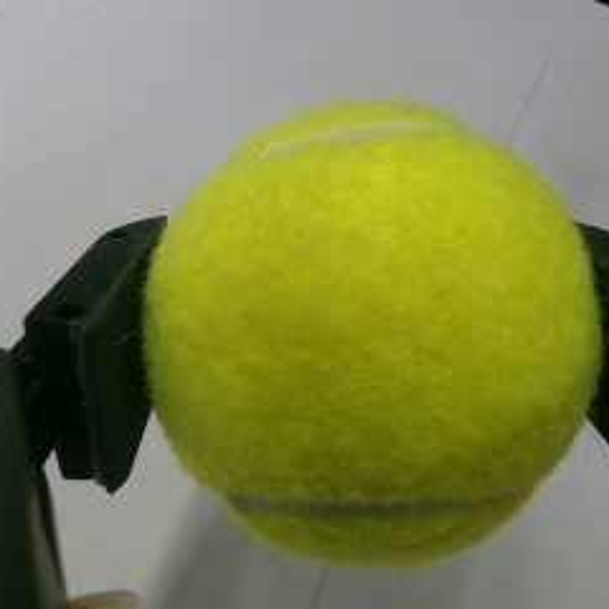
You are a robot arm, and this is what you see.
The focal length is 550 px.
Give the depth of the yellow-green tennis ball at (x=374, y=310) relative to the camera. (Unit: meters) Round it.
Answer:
About 0.07 m
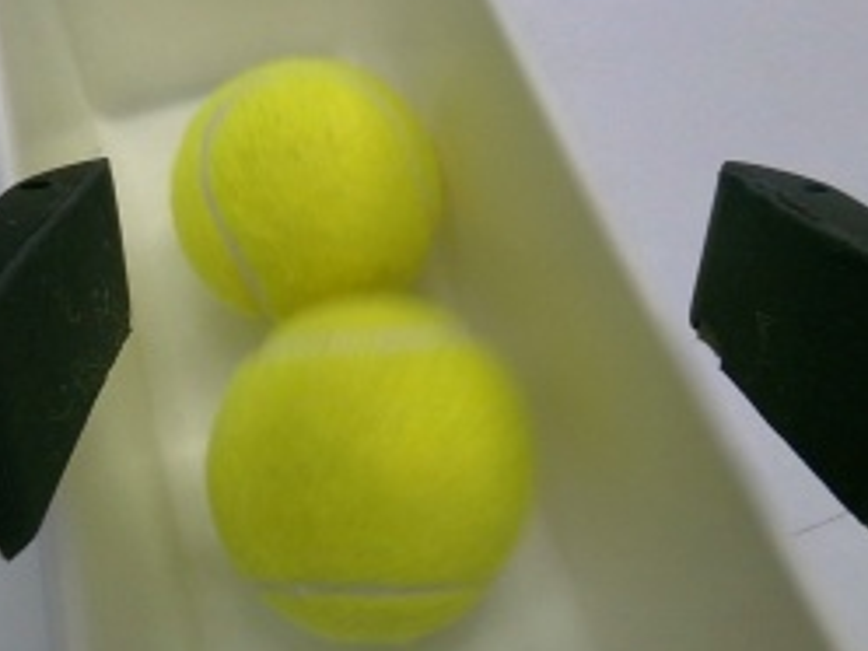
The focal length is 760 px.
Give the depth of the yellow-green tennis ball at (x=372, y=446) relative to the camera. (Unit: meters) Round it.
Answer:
About 0.14 m
